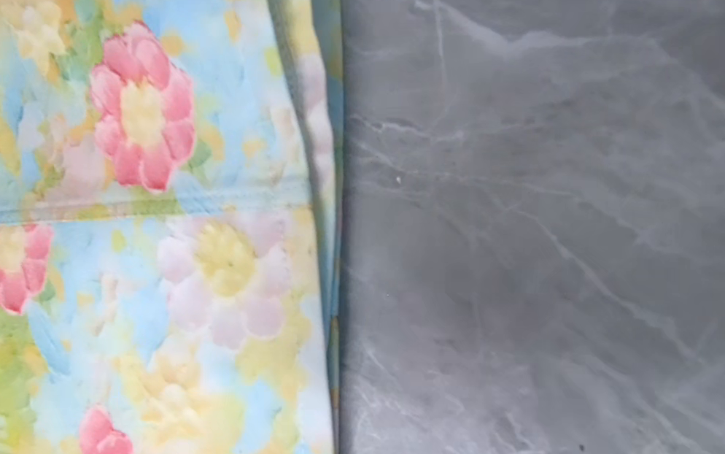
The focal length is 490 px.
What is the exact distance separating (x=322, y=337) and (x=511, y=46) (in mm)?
97

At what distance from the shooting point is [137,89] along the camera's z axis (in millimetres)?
164

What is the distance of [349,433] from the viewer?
6.17 inches

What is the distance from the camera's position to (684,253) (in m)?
0.132

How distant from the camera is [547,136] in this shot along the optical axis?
0.143 meters

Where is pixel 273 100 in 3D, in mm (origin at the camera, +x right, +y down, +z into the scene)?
(-27, -35, 146)

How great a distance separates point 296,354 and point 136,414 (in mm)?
67

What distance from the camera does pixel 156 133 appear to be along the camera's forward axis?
6.47 inches

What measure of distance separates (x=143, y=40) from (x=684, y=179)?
0.531 ft

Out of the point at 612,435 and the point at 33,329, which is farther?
the point at 33,329

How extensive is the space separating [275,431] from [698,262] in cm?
12.8

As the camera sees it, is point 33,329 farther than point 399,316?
Yes

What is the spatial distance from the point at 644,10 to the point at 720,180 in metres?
0.046

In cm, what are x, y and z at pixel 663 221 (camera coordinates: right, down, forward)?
(7.8, -0.1, 13.4)

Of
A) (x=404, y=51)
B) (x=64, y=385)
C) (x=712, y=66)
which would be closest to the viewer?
(x=712, y=66)

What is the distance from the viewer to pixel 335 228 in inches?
5.89

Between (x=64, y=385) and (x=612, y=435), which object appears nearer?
(x=612, y=435)

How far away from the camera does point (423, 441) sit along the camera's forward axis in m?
0.149

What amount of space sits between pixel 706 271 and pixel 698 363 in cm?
2.2

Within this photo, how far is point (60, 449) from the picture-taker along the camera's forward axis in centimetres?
17.8

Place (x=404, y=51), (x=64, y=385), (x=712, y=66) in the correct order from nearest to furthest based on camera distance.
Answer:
(x=712, y=66), (x=404, y=51), (x=64, y=385)

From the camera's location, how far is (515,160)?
0.475 feet

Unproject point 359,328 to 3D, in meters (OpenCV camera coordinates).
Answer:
(-0.002, 0.031, 0.157)
